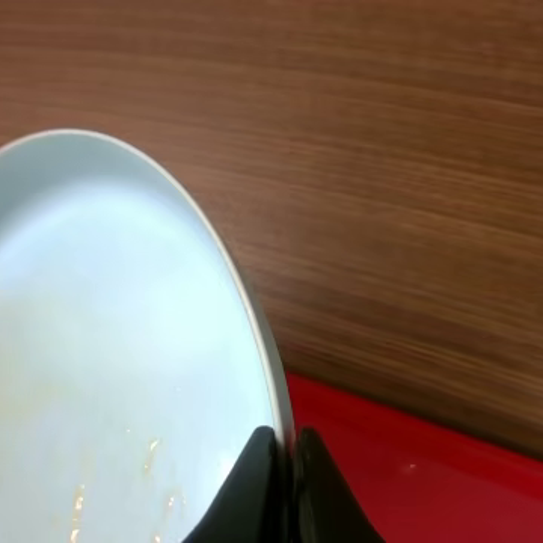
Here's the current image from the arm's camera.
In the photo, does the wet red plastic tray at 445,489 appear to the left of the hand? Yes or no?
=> no
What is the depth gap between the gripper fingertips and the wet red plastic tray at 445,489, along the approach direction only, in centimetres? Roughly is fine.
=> 8 centimetres
